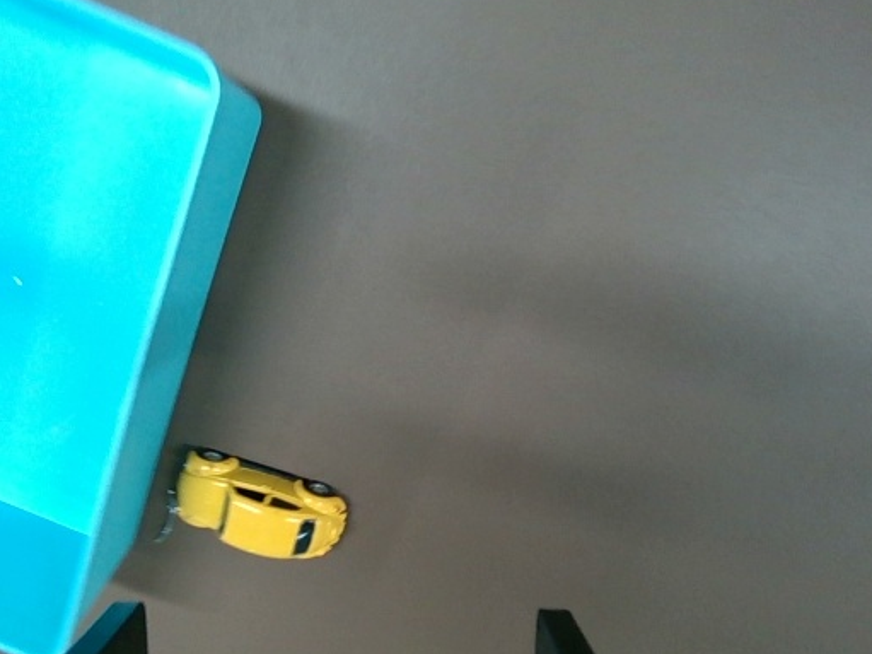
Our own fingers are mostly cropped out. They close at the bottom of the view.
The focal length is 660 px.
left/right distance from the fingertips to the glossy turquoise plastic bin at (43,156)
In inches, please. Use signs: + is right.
-7.1
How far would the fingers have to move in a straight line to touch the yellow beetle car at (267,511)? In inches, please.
9.1
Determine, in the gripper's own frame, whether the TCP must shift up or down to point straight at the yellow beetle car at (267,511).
down
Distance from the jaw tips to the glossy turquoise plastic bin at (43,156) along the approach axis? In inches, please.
8.6
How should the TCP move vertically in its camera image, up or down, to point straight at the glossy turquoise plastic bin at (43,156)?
up
